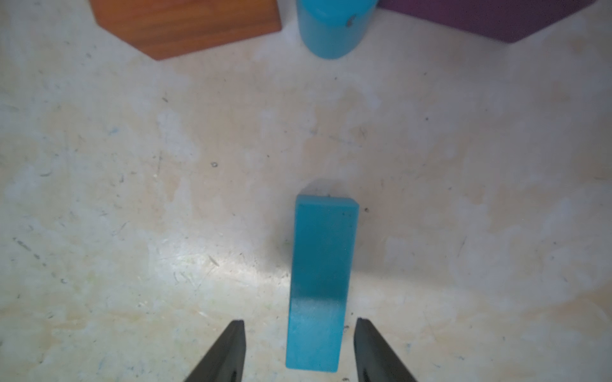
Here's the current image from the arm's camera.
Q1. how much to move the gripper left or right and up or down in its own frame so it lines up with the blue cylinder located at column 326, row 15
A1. 0.7 centimeters right / 10.7 centimeters up.

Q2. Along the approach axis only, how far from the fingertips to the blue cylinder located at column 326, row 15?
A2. 2.0 centimeters forward.

